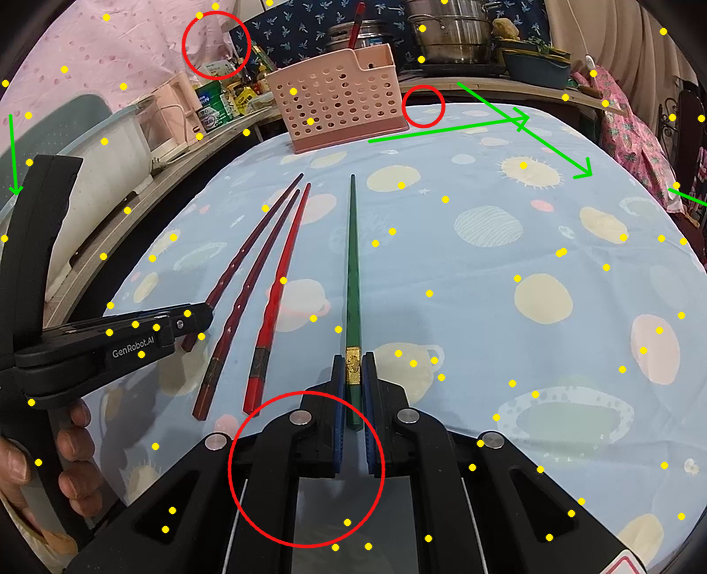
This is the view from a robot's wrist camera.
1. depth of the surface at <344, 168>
11.3 in
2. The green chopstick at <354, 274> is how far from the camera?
6.6 in
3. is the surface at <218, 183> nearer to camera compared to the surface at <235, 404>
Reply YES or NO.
NO
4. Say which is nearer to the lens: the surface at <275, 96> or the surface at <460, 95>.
the surface at <275, 96>
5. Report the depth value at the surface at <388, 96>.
12.3 in
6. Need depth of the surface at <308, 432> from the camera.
2.7 in
